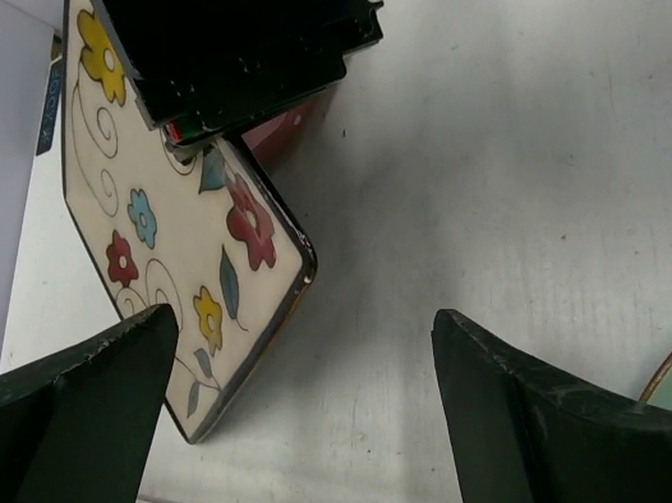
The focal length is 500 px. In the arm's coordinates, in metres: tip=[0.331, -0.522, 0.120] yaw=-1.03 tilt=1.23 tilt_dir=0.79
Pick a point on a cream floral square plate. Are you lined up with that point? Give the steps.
Cream floral square plate: at (199, 238)
Going straight down, the gripper lands at: (440, 347)
Error right in the picture ≈ -0.083 m
Error up in the picture ≈ 0.049 m
Picture right, in the arm's axes = (cos(yaw), sin(yaw)) = (cos(-1.03), sin(-1.03)) = (0.515, -0.857)
Picture up, in the arm's axes = (-sin(yaw), cos(yaw)) = (0.857, 0.515)
Move = error right * picture right + error up * picture up = -0.083 * (0.515, -0.857) + 0.049 * (0.857, 0.515) = (-0.001, 0.096) m
New position = tip + move = (0.331, -0.522) + (-0.001, 0.096) = (0.330, -0.426) m
Distance to move = sqrt((-0.001)^2 + 0.096^2) = 0.096 m
Lined up (within 0.02 m)? 0.096 >= 0.02, so no
